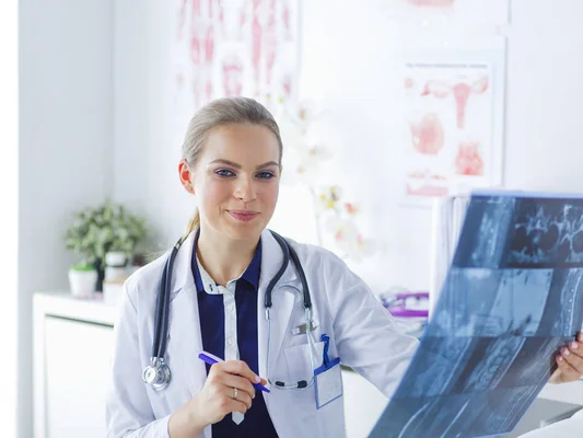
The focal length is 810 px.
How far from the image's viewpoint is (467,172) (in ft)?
7.45

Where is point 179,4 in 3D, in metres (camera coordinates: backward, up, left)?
(-2.94, 0.77, 0.40)

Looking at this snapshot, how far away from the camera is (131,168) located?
10.3 ft

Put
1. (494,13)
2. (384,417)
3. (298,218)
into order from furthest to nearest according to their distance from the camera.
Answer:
(298,218) → (494,13) → (384,417)

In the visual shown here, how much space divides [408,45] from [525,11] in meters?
0.36

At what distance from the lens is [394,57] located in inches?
94.1

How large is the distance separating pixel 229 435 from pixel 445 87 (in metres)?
1.25

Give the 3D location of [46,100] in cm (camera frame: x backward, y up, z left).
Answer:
(-293, 43, 88)

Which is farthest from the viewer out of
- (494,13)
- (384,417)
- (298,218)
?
(298,218)

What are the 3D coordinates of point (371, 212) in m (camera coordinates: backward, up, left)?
(-2.47, 0.02, -0.24)

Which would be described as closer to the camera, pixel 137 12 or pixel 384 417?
pixel 384 417

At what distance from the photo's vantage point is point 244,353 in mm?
1473

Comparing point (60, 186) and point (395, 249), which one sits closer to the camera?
point (395, 249)

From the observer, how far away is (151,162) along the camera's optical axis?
308 centimetres

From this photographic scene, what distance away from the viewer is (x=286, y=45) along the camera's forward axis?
2.65 m

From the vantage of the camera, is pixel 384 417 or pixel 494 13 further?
pixel 494 13

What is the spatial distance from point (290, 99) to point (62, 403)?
4.25 feet

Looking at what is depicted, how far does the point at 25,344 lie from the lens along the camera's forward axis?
2889mm

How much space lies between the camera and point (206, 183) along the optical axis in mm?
1429

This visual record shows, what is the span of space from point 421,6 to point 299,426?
4.45 feet

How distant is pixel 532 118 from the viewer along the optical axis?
2139mm

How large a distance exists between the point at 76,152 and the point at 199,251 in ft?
5.30

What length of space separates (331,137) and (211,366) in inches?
51.1
